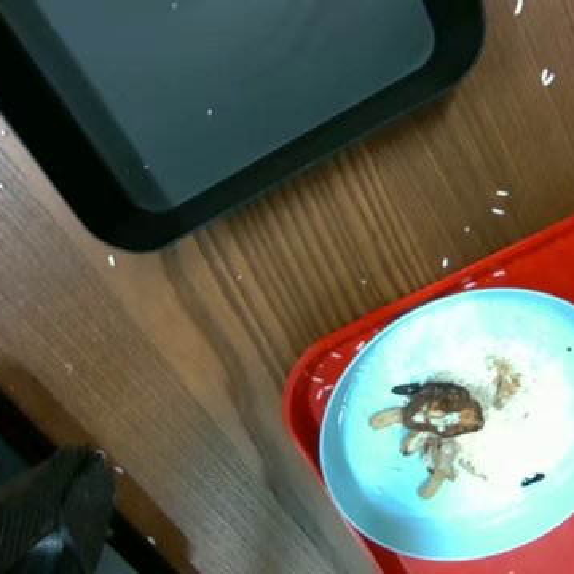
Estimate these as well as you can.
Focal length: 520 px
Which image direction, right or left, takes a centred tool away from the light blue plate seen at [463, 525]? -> left
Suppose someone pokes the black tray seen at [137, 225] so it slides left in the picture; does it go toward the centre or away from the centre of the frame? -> away from the centre
